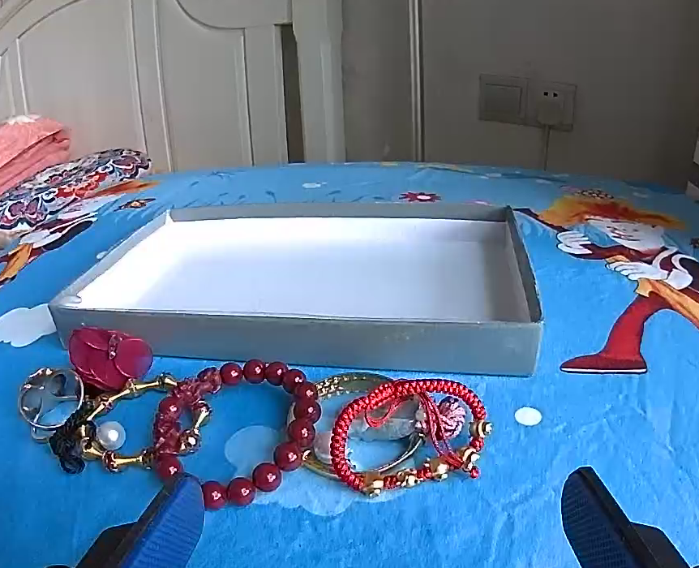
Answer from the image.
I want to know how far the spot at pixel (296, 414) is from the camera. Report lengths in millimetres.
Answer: 207
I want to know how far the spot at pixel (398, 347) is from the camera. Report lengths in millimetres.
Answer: 244
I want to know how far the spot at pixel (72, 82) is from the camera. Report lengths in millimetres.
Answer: 1154
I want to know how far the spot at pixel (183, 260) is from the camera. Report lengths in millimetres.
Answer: 387
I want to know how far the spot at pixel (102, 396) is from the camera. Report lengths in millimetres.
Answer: 234
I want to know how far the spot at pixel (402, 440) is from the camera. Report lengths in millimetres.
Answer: 206
